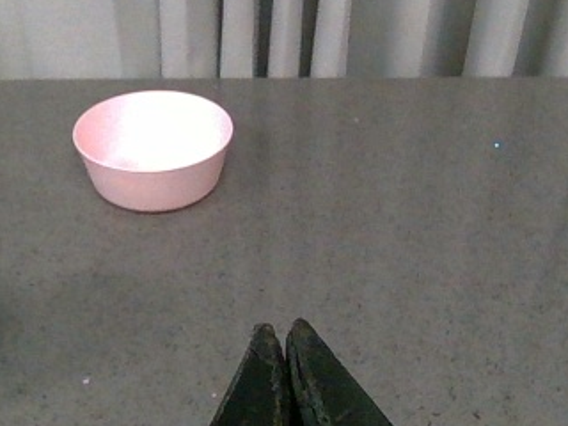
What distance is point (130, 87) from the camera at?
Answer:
0.686 meters
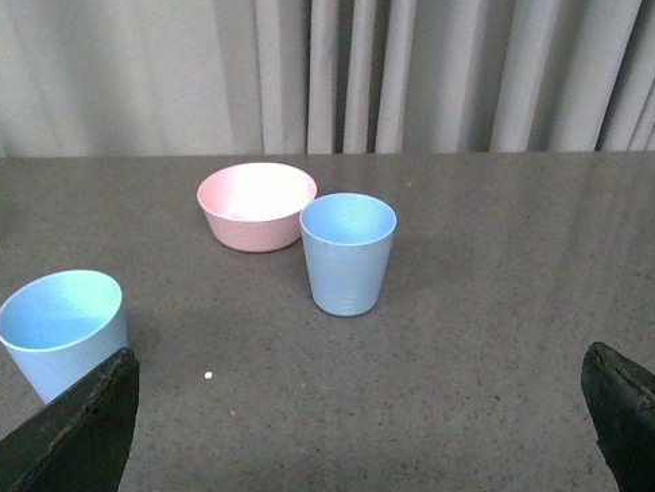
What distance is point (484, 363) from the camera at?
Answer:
0.409 meters
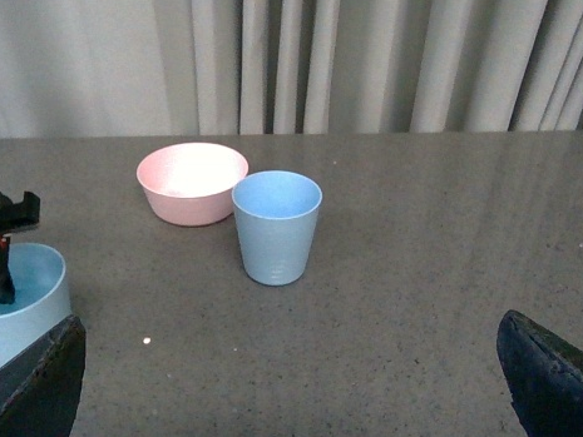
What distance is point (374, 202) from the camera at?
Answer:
0.578 meters
